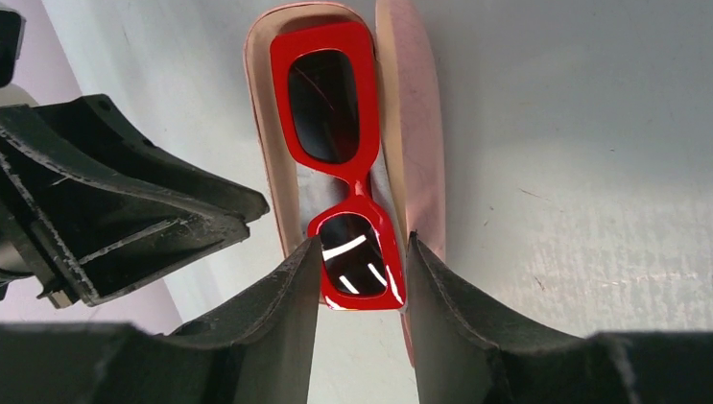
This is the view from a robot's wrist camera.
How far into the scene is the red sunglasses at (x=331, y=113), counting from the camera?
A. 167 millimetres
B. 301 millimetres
A
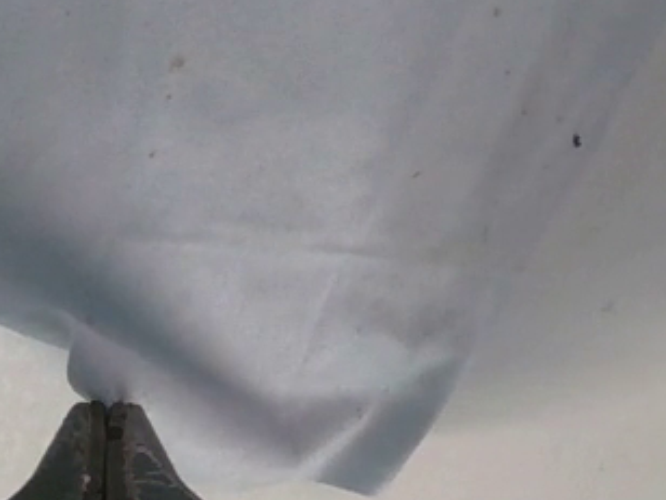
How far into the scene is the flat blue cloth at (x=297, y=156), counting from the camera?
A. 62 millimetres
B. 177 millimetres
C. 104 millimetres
B
